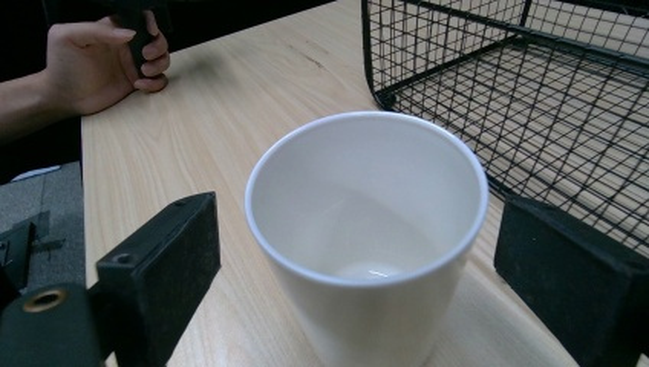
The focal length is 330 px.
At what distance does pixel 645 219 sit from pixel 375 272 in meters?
0.163

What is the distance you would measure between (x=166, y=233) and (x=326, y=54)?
38.4cm

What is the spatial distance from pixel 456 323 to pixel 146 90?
0.394 meters

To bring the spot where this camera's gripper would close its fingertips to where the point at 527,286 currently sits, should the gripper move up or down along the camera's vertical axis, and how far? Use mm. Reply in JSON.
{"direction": "down", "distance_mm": 19}

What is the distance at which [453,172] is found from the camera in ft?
0.367

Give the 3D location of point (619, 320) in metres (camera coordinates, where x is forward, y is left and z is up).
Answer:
(0.061, -0.054, -0.025)

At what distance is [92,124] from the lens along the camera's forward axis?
13.92 inches

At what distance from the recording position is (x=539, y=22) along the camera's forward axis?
40.3 centimetres

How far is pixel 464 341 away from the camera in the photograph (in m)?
0.161

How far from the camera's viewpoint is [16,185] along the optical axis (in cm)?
137.0

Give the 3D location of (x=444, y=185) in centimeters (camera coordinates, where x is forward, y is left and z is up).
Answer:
(12.0, -4.3, -0.1)

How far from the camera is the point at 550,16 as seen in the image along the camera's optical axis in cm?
41.2

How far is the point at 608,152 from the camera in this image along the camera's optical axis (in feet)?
0.779

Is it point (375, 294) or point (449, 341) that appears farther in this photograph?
point (449, 341)

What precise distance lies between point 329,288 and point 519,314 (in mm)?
137

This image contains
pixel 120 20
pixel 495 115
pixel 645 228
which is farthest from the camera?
pixel 120 20

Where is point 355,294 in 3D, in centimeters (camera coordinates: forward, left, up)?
(7.8, -0.8, -2.6)

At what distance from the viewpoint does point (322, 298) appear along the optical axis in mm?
85

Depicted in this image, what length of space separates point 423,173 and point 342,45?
13.54 inches

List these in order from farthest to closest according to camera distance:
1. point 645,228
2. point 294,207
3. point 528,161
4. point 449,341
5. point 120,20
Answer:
point 120,20, point 528,161, point 645,228, point 449,341, point 294,207

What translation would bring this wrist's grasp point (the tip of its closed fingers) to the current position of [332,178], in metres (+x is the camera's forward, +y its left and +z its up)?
(0.026, 0.005, 0.009)

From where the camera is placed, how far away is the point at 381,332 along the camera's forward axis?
9.4 cm

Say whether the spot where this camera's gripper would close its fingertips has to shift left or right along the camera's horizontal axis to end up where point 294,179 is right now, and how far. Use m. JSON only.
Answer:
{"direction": "left", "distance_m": 0.020}

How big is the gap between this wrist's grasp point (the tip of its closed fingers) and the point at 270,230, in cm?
2.9

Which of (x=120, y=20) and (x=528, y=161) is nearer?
(x=528, y=161)

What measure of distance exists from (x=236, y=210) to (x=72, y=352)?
0.651ft

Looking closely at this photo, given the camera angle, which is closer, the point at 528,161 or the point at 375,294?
the point at 375,294
